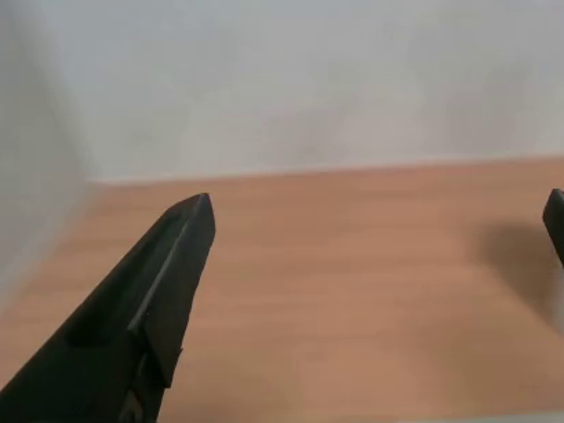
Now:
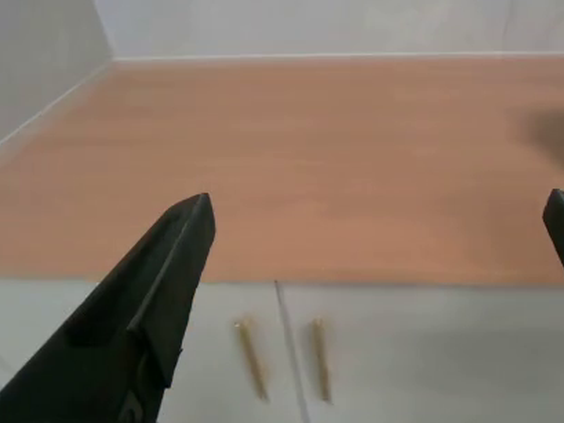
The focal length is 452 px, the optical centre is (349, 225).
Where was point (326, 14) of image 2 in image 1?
[292, 133]
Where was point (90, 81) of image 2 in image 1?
[73, 207]
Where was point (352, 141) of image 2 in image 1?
[324, 270]
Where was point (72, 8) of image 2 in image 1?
[56, 144]
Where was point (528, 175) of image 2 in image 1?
[480, 300]
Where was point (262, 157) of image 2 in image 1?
[245, 294]
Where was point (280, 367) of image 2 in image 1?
out of view
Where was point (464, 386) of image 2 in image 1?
out of view
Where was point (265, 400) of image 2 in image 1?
out of view
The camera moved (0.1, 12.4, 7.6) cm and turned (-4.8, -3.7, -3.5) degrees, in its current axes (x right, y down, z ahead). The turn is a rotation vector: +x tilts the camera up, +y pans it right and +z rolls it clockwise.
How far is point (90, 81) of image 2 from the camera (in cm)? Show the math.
In image 1: (73, 207)
Lens distortion: small
Without the rotation = (73, 207) rotated by (4.8, 3.7, 3.5) degrees = (112, 155)
Shift in y = 155 - 81 = 74 px
Pixels from centre = 155 - 225 = -70 px
Depth = (focal length · move down - pixels from centre · move ahead) / shift = (452 · 12.4 - (-70) · 7.6) / 74 = (5604.8 - (-532)) / 74 = 6136.8 / 74 = 82.9 cm
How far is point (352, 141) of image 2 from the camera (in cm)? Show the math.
In image 1: (324, 270)
Lens distortion: small
Without the rotation = (324, 270) rotated by (4.8, 3.7, 3.5) degrees = (352, 231)
Shift in y = 231 - 141 = 90 px
Pixels from centre = 231 - 225 = 6 px
Depth = (focal length · move down - pixels from centre · move ahead) / shift = (452 · 12.4 - 6 · 7.6) / 90 = (5604.8 - 45.6) / 90 = 5559.2 / 90 = 61.8 cm
